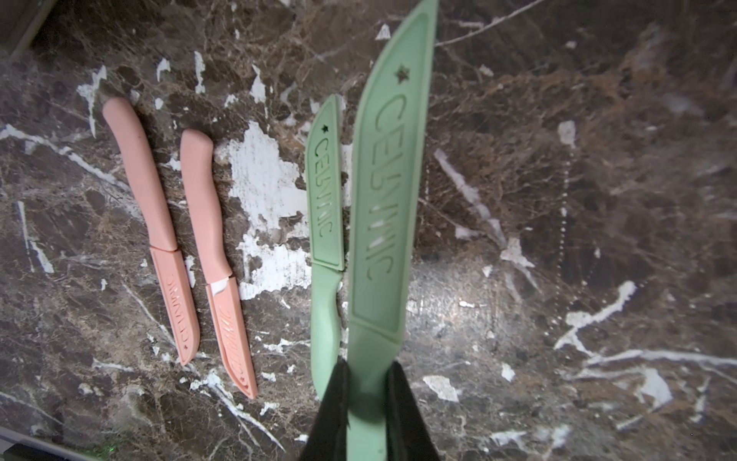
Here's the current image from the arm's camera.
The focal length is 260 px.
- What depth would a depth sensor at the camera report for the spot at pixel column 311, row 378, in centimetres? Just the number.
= 18.0
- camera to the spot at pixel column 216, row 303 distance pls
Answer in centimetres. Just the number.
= 17.3
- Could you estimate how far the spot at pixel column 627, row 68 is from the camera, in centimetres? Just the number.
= 11.0
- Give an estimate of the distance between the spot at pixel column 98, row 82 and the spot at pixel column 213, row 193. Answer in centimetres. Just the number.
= 9.8
